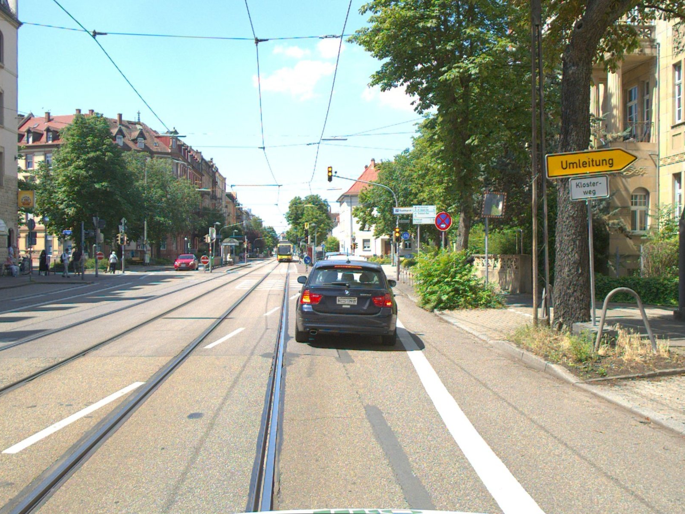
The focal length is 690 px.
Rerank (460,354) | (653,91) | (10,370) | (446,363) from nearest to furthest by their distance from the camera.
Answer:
(10,370)
(446,363)
(460,354)
(653,91)

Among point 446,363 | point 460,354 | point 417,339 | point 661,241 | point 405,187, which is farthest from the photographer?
point 405,187

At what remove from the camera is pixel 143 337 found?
12.8 metres

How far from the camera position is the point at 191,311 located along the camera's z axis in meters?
18.9

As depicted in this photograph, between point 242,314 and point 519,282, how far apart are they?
12580 millimetres

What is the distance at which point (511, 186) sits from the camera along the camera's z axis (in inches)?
993

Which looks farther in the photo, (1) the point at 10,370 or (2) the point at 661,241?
(2) the point at 661,241

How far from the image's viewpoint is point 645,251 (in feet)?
81.5

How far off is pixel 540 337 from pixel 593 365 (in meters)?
2.00

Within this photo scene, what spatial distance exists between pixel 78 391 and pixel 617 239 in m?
24.6

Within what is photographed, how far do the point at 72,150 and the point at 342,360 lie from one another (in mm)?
58364

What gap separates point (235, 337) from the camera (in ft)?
42.0

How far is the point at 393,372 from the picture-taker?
9.25 m

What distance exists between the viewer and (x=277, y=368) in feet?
31.3

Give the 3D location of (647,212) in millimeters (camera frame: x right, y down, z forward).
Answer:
(12319, -1730, 28137)

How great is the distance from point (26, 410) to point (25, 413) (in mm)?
85

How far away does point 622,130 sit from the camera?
91.9 ft

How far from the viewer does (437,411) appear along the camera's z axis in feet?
22.5

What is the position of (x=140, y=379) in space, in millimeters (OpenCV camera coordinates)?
(-2507, 1449, 8555)

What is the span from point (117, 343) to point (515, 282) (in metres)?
18.4

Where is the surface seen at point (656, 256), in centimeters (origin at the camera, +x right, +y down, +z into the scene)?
(1129, -1, 2506)

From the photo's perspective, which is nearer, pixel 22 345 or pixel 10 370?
pixel 10 370

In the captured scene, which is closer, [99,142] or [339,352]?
[339,352]
